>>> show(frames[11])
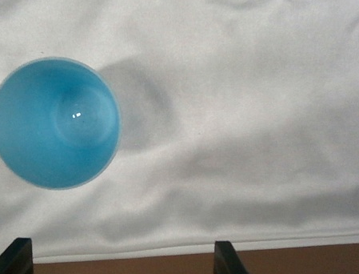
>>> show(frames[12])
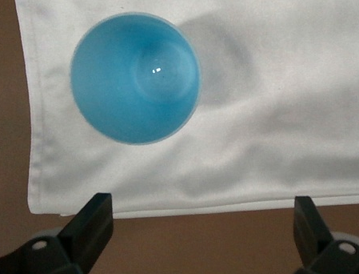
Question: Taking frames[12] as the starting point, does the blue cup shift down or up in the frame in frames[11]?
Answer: Down.

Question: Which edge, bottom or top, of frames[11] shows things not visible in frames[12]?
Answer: Top.

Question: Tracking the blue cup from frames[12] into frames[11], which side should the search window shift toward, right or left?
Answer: Left.

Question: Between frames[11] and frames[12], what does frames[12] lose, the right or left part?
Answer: Right.

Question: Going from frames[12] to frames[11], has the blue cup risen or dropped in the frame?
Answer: Dropped.

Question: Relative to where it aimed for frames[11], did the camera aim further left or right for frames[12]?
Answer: Left.

